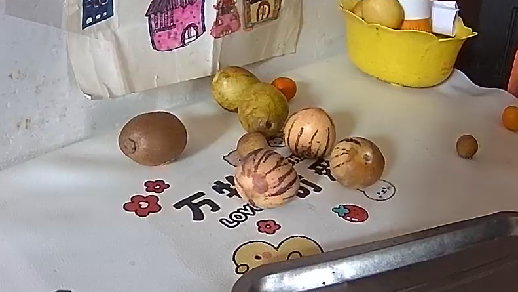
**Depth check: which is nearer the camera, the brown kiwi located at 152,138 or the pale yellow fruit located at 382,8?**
brown kiwi

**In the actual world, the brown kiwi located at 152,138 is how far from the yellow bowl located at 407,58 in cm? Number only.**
39.1

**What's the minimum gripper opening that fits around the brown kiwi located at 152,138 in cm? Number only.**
6.4

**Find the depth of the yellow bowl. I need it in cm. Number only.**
62.9

